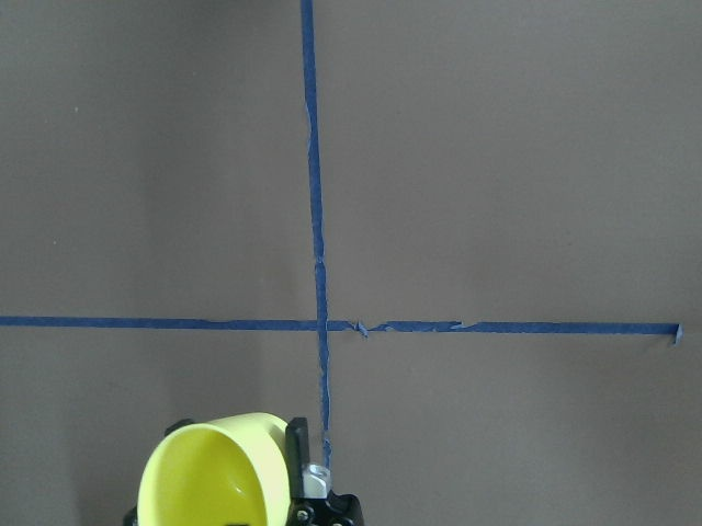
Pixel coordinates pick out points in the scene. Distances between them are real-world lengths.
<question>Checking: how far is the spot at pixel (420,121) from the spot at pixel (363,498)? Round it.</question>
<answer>35cm</answer>
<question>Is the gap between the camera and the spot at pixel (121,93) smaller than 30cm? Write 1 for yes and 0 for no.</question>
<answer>0</answer>
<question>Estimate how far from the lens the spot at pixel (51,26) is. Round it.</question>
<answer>44cm</answer>
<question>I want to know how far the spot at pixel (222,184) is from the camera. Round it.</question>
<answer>45cm</answer>
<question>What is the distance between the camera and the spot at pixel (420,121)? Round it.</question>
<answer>42cm</answer>
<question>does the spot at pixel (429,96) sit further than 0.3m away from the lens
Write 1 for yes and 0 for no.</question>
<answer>1</answer>
